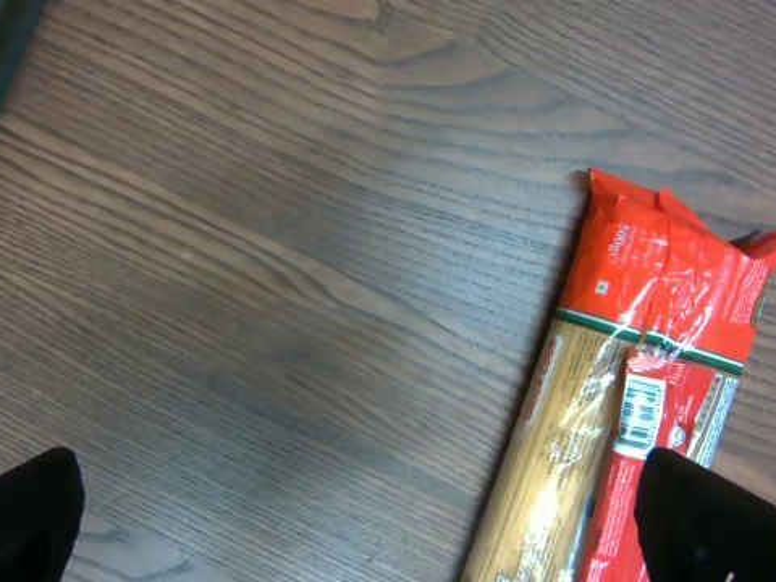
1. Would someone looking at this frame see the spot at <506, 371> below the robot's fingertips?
no
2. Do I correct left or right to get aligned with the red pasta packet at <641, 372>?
right
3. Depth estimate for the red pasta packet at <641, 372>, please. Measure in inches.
8.4
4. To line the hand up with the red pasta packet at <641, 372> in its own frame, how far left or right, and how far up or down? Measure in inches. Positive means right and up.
(4.7, -2.0)
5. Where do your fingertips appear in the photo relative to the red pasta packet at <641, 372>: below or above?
below
